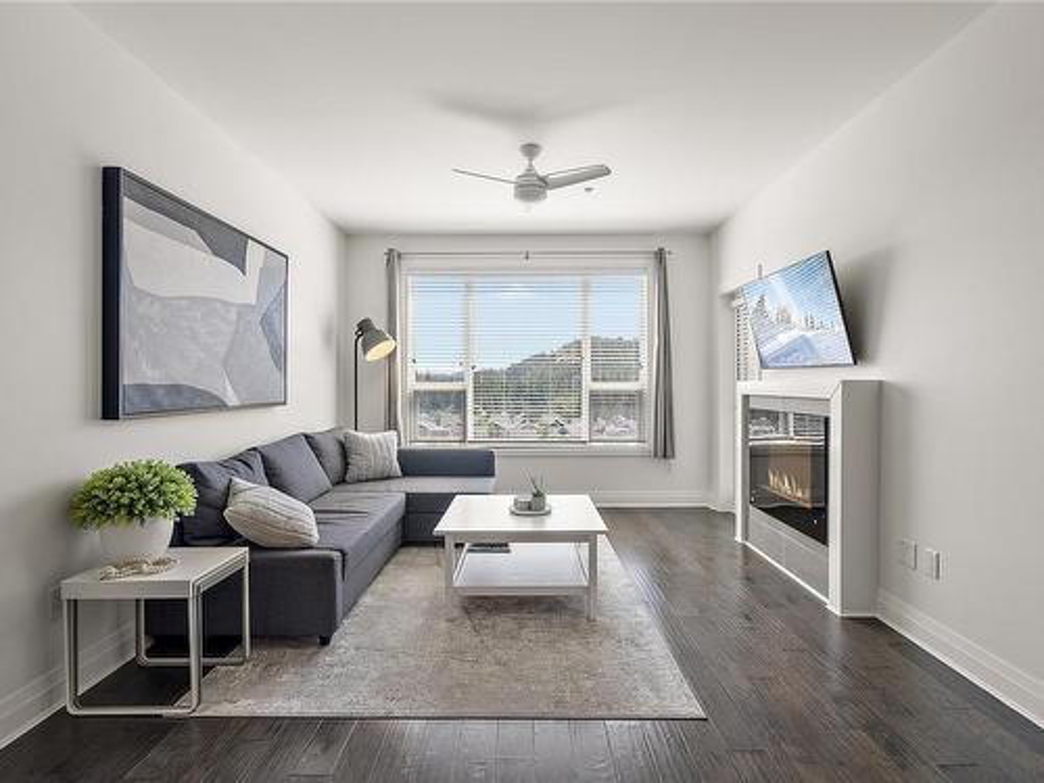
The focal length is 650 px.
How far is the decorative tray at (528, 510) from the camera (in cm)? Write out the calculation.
Opposite edges: (510, 511), (551, 509)
True size ≈ 24.2 cm
Size in pixels = √((551 - 510)² + (511 - 509)²) = 41 px
Distance = focal length × true size / size in pixels = 650 × 24.2 / 41 = 383.7 cm
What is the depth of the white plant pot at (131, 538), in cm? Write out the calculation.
Opposite edges: (98, 543), (173, 532)
True size ≈ 28.5 cm
Size in pixels = √((173 - 98)² + (543 - 532)²) = 76 px
Distance = focal length × true size / size in pixels = 650 × 28.5 / 76 = 243.8 cm
